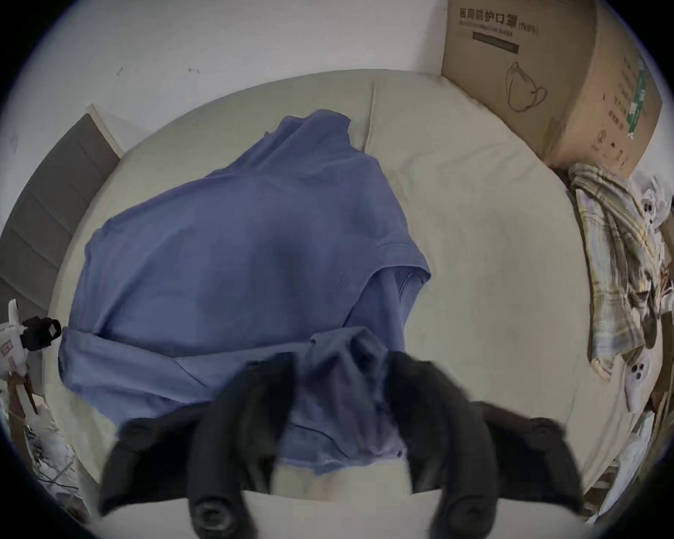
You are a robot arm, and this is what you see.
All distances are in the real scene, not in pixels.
I'd like to know the distance between pixel (481, 134) and pixel (441, 318).
Answer:
366 mm
I'd like to know the distance between pixel (485, 305) and pixel (502, 379).
Answer:
68 mm
I'd like to know the distance between pixel (365, 146) and pixel (485, 179).
Answer:
172 mm
Can you tell how far pixel (485, 305) is from the camera?
Answer:
155 mm
Compare pixel (481, 134) with pixel (361, 160): which one is closer to the camera?
Answer:
pixel (361, 160)
